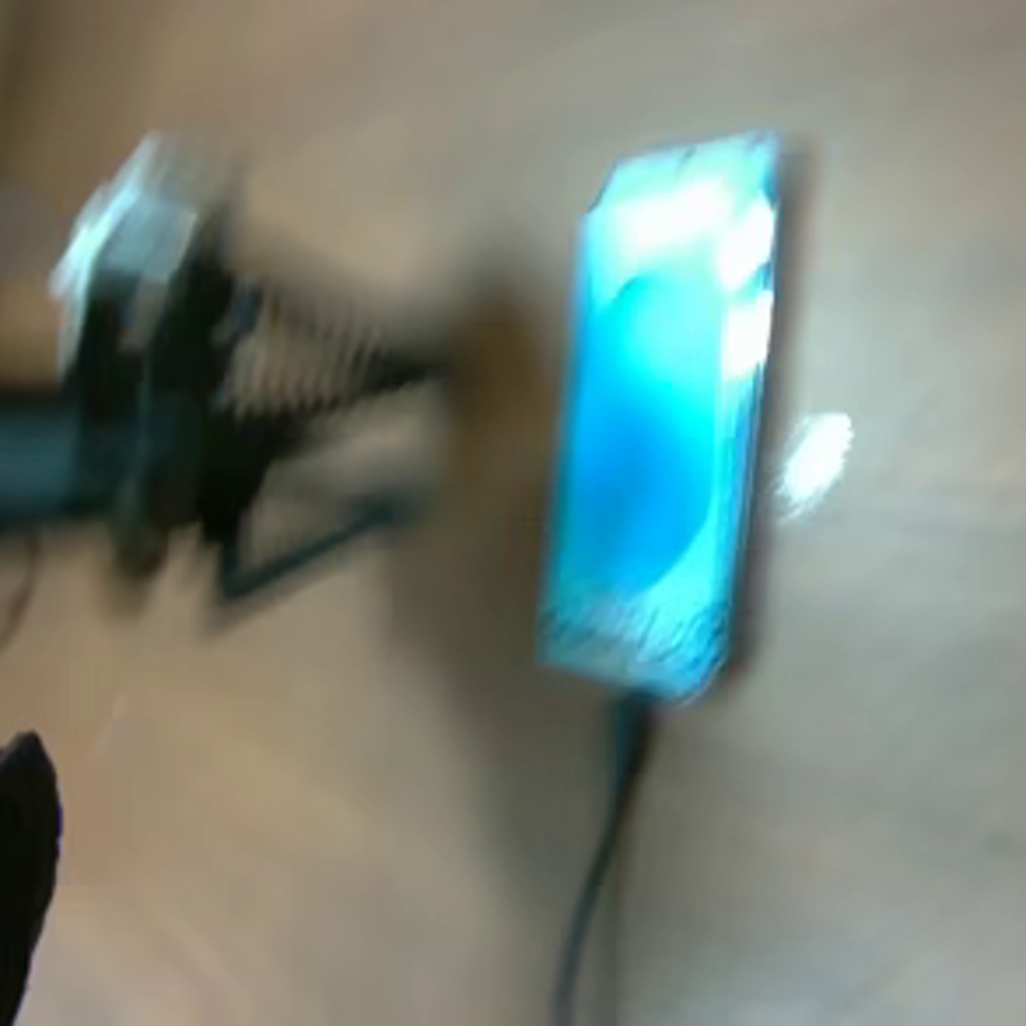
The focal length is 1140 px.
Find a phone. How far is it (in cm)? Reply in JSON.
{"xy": [681, 222], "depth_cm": 32.5}
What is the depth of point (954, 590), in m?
0.26
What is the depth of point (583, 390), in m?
0.35
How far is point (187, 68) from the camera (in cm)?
62.6
